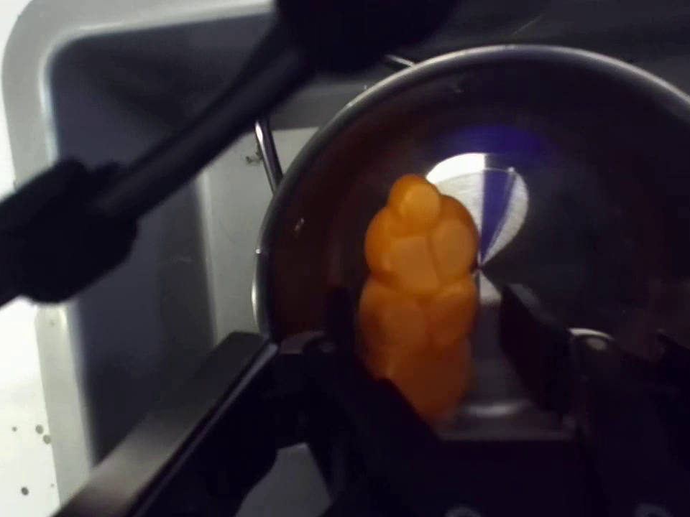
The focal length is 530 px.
is there a grey sink here Yes
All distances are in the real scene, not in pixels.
how far between the point at (537, 395) and the point at (507, 329) 1.1 inches
